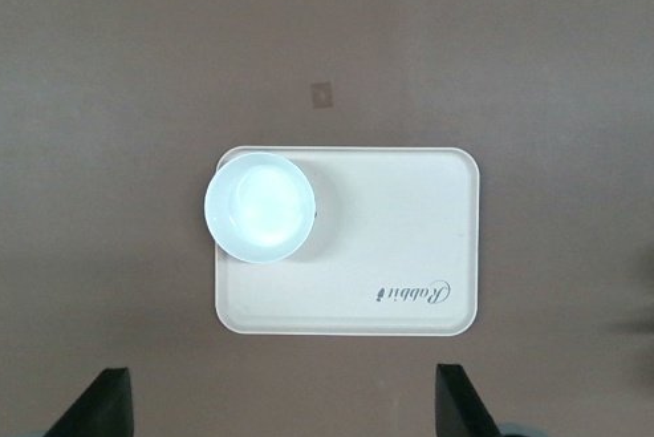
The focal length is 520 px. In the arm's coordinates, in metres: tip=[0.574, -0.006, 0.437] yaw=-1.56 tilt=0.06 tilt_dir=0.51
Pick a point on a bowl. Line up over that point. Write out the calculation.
Bowl: pixel (259, 195)
Going straight down, the gripper lands at: (322, 222)
Error right in the image ≈ -0.071 m
Error up in the image ≈ 0.034 m
Image right, in the arm's axes = (cos(yaw), sin(yaw)) = (cos(-1.56), sin(-1.56)) = (0.011, -1.000)
Image up, in the arm's axes = (-sin(yaw), cos(yaw)) = (1.000, 0.011)
Move = error right * image right + error up * image up = -0.071 * (0.011, -1.000) + 0.034 * (1.000, 0.011) = (0.033, 0.071) m
Goal = tip + move = (0.574, -0.006) + (0.033, 0.071) = (0.607, 0.065) m
Distance to move = sqrt(0.033^2 + 0.071^2) = 0.078 m
Lined up to begin with (within 0.02 m)? 0.078 >= 0.02, so no
